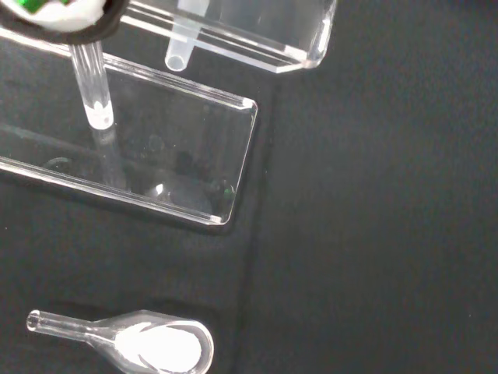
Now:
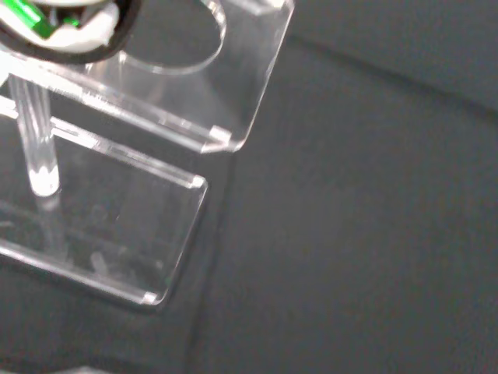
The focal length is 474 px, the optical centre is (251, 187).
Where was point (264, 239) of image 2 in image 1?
[321, 156]
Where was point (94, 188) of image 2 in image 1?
[148, 119]
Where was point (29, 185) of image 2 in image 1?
[85, 121]
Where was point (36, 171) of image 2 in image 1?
[92, 107]
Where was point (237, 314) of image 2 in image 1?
[299, 231]
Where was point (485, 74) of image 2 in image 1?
out of view
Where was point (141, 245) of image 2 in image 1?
[199, 171]
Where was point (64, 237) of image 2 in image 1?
[126, 169]
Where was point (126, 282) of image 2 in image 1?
[190, 208]
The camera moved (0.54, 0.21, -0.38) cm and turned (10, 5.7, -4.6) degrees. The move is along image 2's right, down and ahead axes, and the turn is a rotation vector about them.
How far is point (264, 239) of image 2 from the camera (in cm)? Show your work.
In image 1: (321, 156)
Lens distortion: small
Without the rotation = (321, 156) rotated by (-10, -5.7, 4.6) degrees = (272, 243)
Parallax in x = 272 - 264 = 8 px, too small to triangulate
Depth by eye ~ 35.9 cm
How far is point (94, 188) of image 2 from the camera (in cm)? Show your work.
In image 1: (148, 119)
Lens distortion: small
Without the rotation = (148, 119) rotated by (-10, -5.7, 4.6) degrees = (101, 191)
Parallax in x = 101 - 94 = 7 px, too small to triangulate
Depth by eye ~ 33.2 cm
